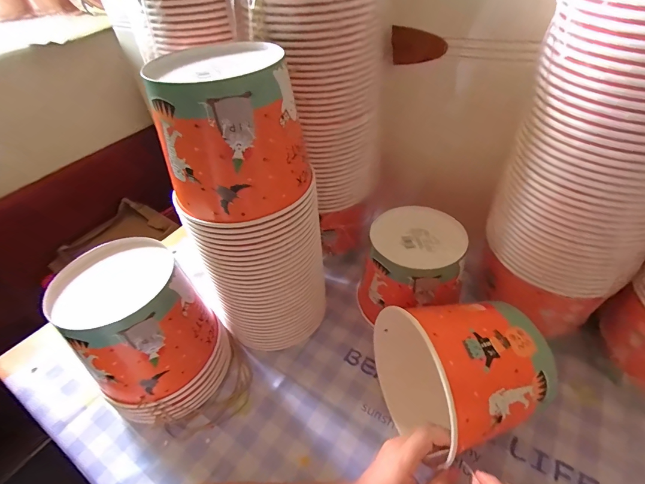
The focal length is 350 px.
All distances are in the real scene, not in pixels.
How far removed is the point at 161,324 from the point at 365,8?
1.335 ft

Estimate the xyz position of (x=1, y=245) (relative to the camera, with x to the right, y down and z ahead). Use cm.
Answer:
(-79.7, 0.9, 86.1)

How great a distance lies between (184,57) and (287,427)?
44.2 cm

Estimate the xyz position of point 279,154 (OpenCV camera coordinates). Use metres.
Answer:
(-0.042, -0.085, 0.339)

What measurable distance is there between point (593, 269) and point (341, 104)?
33.8 cm

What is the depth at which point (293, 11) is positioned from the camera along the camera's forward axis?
36.8 centimetres

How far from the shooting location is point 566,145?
304mm

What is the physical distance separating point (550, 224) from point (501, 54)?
0.34m

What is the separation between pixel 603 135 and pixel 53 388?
691mm

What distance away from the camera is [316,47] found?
1.272ft

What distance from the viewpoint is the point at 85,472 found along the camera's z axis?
40.8 cm

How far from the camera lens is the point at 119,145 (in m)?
0.93

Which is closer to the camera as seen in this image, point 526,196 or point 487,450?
point 526,196

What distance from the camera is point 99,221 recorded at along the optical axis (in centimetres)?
100.4

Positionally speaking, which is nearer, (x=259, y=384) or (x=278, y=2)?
(x=278, y=2)

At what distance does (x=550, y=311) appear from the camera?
424 mm

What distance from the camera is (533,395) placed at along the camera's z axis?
0.34 meters

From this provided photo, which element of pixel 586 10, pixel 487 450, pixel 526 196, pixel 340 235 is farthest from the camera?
pixel 340 235

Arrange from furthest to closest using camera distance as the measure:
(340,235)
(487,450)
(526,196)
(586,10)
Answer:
1. (340,235)
2. (487,450)
3. (526,196)
4. (586,10)

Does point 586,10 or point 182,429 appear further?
point 182,429

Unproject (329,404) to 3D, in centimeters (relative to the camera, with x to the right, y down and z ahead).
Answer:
(0.9, 21.2, 45.5)

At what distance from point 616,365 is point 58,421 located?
0.71m

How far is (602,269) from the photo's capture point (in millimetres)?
358
